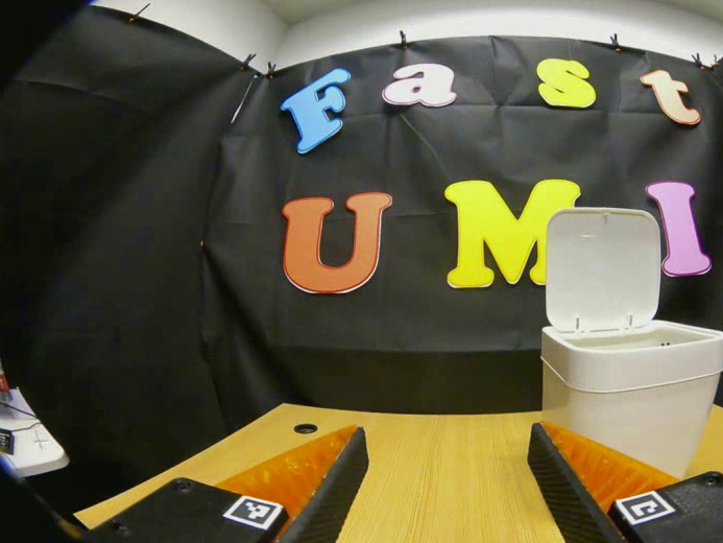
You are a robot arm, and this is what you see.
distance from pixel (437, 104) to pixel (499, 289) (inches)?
~23.4 inches
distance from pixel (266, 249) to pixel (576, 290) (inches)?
~28.0 inches
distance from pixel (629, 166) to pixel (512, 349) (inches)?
~25.4 inches
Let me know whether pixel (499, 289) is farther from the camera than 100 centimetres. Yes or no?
No.
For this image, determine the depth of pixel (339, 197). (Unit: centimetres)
I'd say 82.2 centimetres.
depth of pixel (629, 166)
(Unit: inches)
Its depth is about 25.0 inches.
